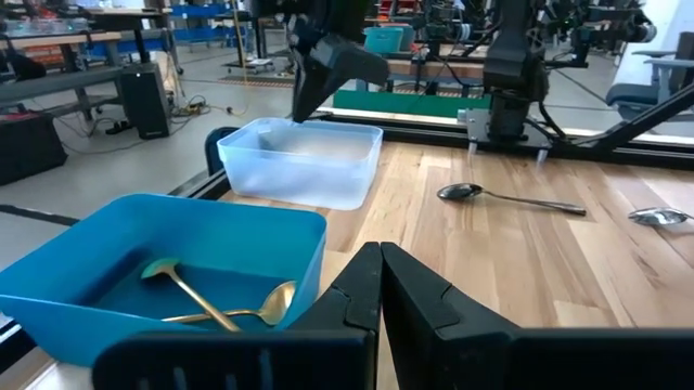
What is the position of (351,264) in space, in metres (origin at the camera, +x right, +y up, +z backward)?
(0.001, -0.017, -0.087)

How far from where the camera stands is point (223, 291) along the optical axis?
0.298 meters

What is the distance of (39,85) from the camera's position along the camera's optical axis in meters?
2.611

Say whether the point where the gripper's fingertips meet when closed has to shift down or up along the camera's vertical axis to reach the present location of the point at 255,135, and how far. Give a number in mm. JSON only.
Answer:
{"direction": "up", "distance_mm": 107}

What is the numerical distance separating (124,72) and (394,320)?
363.5cm

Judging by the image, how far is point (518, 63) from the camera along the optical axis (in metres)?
0.498

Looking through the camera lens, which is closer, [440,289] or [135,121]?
[440,289]

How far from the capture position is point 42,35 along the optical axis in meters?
2.752

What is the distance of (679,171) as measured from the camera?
0.526 metres

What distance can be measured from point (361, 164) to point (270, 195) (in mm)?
125

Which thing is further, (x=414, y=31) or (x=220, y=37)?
(x=220, y=37)

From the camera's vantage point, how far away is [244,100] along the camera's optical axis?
400.7 centimetres

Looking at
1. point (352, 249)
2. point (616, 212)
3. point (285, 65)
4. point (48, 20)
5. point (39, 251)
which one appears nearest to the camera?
point (39, 251)

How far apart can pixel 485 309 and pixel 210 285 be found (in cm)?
28.5

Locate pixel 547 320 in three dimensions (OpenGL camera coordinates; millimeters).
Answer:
(155, -96, -273)

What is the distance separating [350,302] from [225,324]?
225 mm

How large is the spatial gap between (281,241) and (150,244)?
5.07 inches

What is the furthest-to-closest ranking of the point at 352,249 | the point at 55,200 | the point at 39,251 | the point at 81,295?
1. the point at 55,200
2. the point at 352,249
3. the point at 81,295
4. the point at 39,251

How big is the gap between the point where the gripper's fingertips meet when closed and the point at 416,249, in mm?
252

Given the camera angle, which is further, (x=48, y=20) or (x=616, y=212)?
(x=48, y=20)

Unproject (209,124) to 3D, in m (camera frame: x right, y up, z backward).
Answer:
(-1.368, 0.727, -3.437)

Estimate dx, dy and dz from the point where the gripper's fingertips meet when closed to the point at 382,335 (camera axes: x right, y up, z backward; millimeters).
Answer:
(14, -81, -147)

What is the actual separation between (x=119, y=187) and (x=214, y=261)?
2.392 meters

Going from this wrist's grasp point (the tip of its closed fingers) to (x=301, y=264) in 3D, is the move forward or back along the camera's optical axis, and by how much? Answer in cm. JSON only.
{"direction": "forward", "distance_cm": 19.1}

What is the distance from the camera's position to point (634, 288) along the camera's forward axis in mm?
305

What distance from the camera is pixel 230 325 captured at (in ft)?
0.847

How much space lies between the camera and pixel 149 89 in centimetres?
301.3
